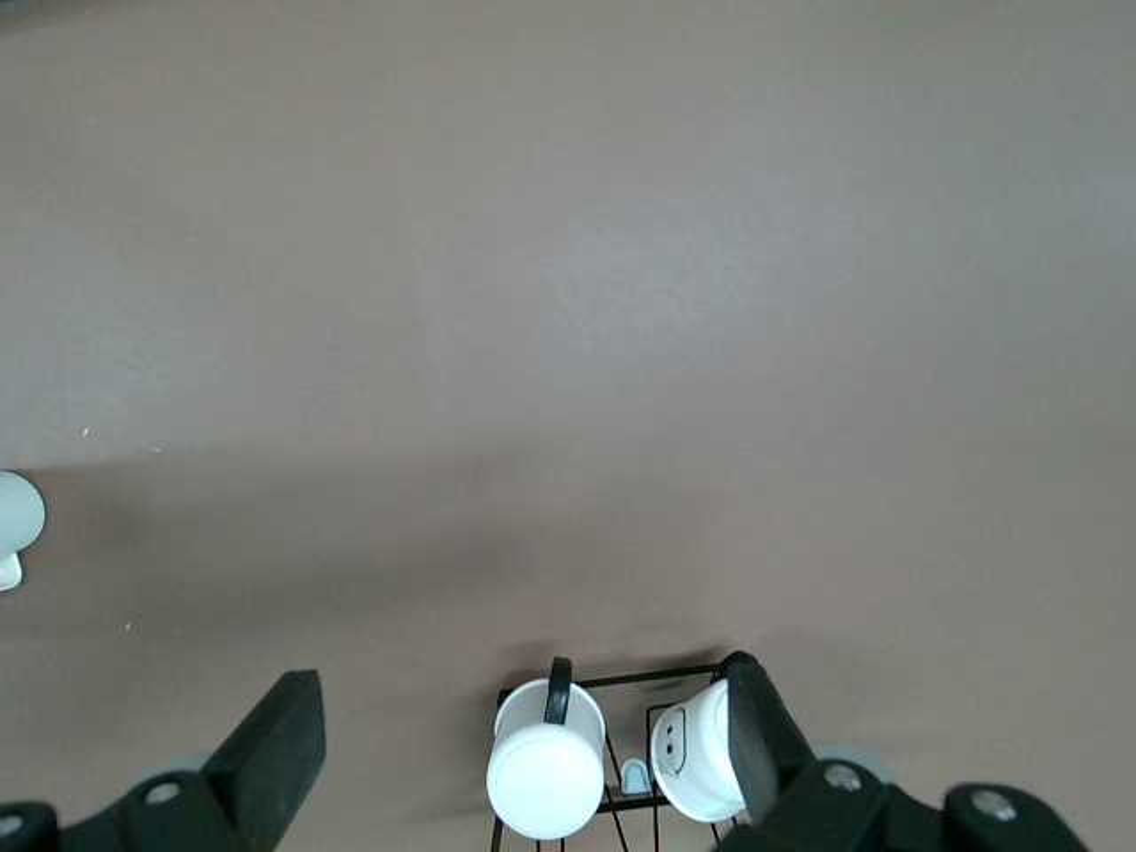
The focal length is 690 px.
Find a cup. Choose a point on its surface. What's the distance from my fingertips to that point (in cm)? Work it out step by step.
Where the fingertips would meet: at (527, 678), depth: about 16.4 cm
Cup: at (545, 762), depth: about 50.0 cm
Ahead = object depth - fingertip depth = 50.0 - 16.4 = 33.6 cm
Right of the fingertips: about -0.9 cm
Down from the fingertips: about 18.4 cm
Total distance = sqrt(ahead^2 + right^2 + down^2) = sqrt(33.6^2 + (-0.9)^2 + 18.4^2) = 38.3 cm
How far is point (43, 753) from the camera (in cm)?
65.0
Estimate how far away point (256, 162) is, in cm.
58.8
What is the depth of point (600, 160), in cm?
59.0
